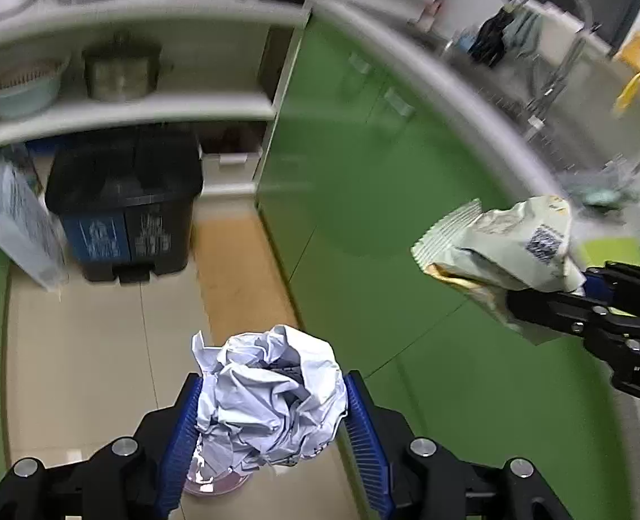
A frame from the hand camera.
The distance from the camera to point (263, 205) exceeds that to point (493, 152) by 0.841 metres.
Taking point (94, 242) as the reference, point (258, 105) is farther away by 0.240 metres.
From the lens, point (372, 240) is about 0.673 metres away.
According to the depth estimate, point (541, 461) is 0.332 metres from the camera.
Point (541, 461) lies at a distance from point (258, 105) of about 1.124 metres.
